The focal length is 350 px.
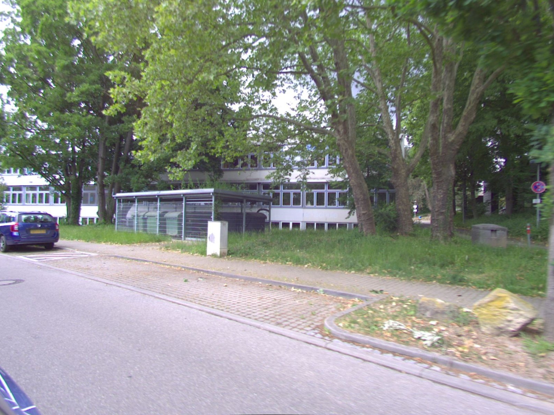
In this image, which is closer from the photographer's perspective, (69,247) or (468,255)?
(468,255)

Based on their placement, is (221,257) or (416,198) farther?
(416,198)

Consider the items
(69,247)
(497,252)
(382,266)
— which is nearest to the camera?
(382,266)

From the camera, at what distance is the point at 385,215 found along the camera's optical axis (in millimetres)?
16954

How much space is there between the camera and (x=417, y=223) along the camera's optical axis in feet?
54.5

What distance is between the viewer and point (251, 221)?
17.8 metres

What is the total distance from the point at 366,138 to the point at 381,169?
993 centimetres

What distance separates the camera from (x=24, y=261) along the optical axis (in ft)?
35.7

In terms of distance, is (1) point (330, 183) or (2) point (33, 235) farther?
(1) point (330, 183)

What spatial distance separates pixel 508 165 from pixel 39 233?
25672 millimetres

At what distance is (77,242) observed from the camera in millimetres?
17349

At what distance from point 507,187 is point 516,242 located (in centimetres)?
1513

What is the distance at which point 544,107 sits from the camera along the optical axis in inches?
138

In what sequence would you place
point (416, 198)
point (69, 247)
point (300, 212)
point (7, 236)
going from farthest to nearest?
1. point (416, 198)
2. point (300, 212)
3. point (69, 247)
4. point (7, 236)

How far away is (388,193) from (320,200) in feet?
44.5

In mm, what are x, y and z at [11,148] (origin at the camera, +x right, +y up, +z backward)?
(-18497, 4033, -23963)

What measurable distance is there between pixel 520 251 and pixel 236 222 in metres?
11.4

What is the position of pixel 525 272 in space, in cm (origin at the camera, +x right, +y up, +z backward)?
(529, -135, -740)

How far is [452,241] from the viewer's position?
11832 millimetres

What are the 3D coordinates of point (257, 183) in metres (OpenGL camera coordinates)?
(-2.03, 2.47, -35.81)

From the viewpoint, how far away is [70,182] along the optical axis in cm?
3038

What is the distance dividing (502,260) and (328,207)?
2579 centimetres

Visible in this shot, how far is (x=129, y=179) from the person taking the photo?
25.0 metres
